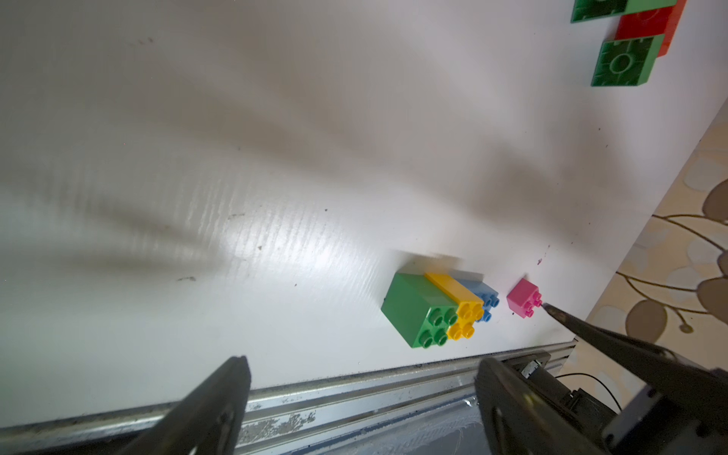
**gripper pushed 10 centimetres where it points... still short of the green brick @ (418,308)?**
nope

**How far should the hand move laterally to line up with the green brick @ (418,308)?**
The side offset from the fingertips to the green brick @ (418,308) works out to 3.6 centimetres to the right.

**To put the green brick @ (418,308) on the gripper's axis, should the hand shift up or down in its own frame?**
For pointing at the green brick @ (418,308), the required vertical shift in the tool frame is down.

